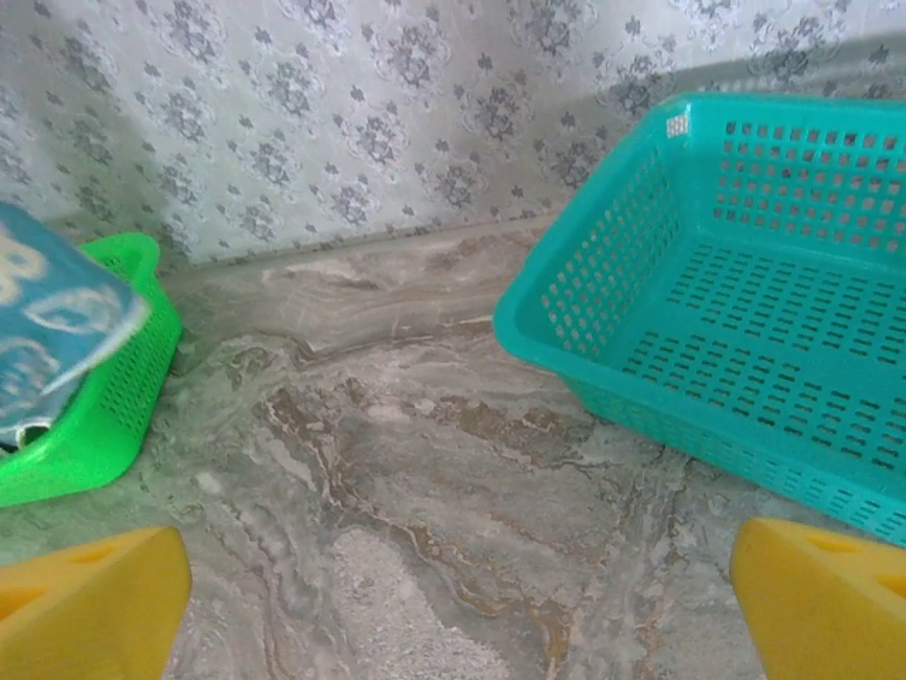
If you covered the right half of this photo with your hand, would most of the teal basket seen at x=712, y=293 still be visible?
no
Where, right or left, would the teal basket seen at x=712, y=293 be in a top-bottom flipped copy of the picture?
right
